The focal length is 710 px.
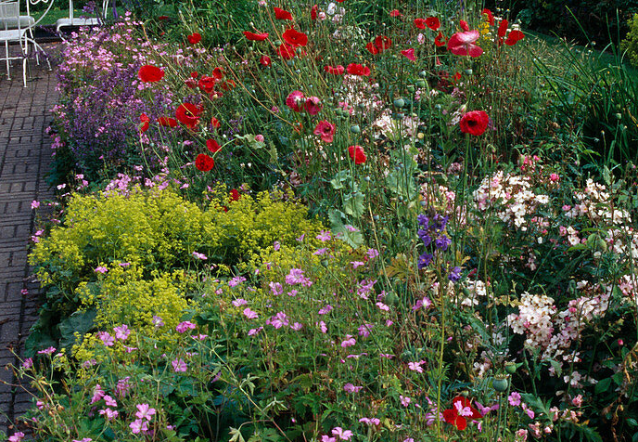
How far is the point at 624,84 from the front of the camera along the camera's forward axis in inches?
155

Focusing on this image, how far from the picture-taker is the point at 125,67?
579 cm

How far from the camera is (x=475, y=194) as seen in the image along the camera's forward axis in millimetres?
2770

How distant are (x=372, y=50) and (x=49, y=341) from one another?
2.02 metres

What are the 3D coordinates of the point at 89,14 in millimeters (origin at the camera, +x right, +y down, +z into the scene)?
(-2659, -2412, 8416)

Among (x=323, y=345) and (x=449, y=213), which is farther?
(x=449, y=213)

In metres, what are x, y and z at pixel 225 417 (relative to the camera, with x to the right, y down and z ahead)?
(-0.27, 0.59, 2.19)

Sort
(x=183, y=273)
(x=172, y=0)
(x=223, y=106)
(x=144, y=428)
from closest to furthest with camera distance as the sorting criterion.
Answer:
1. (x=144, y=428)
2. (x=183, y=273)
3. (x=223, y=106)
4. (x=172, y=0)

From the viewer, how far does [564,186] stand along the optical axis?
115 inches

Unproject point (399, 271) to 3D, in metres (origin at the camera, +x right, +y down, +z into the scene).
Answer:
(0.27, 0.17, 2.36)

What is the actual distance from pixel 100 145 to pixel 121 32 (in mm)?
2286

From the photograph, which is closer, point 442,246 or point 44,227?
point 442,246

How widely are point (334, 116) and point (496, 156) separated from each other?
912mm

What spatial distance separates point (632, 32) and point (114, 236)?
539 cm

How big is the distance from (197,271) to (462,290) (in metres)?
1.34

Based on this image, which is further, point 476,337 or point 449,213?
point 449,213

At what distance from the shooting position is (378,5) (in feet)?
19.5

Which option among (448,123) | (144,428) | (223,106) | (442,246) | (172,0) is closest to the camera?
(144,428)

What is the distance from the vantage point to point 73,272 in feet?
11.3

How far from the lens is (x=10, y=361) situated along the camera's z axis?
3475 millimetres

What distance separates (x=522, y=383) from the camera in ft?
8.02

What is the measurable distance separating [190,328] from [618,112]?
111 inches

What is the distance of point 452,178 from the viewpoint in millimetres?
3087
